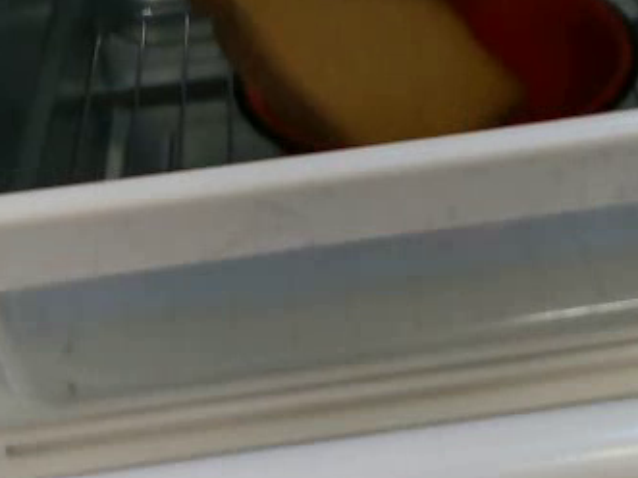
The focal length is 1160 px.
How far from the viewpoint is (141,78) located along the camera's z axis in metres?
0.65

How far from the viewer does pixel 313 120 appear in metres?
0.45

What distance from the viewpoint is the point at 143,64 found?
2.157 ft

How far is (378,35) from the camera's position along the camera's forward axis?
457mm

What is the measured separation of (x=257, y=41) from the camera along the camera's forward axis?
1.487 ft

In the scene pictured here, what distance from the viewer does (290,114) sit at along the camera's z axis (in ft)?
1.49

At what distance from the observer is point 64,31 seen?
1.937 ft

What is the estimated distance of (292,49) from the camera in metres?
0.45

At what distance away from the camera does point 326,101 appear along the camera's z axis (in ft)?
1.45
